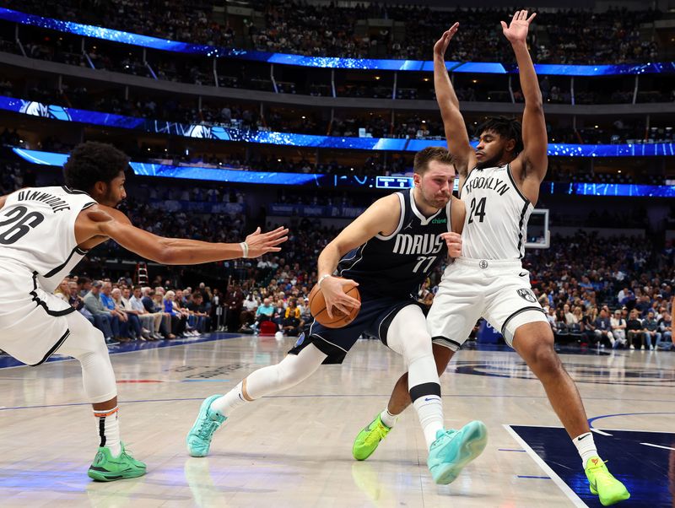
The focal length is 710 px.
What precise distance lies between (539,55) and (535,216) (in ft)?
62.2

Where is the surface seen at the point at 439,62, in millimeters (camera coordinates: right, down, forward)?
(698, -1312, 4859)

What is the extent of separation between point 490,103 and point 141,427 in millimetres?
36597

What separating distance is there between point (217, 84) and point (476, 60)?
48.4ft

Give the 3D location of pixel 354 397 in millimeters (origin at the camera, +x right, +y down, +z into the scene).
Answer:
(178, 1472, 7285)

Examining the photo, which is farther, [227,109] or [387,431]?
[227,109]

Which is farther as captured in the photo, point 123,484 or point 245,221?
point 245,221

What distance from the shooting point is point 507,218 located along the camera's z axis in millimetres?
4141

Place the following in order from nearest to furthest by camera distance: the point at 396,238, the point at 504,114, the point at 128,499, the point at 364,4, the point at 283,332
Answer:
the point at 128,499, the point at 396,238, the point at 283,332, the point at 504,114, the point at 364,4

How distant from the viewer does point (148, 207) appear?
35.0m

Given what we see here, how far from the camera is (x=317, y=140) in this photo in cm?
3900

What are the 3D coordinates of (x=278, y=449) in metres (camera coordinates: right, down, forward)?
(-0.38, 1.25, 4.53)

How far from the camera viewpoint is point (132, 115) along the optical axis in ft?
119

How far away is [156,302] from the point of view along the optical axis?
16.9m

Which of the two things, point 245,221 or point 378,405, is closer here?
point 378,405

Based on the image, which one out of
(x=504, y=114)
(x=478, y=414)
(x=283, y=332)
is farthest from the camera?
(x=504, y=114)

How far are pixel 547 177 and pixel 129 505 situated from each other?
37.4m

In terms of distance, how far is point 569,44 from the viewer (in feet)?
138

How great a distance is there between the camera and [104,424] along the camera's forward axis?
366 cm

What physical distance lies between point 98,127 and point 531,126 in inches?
1441

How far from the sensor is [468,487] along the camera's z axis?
3676 millimetres

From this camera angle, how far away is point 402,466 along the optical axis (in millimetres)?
4168

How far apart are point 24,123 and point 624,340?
30.7m
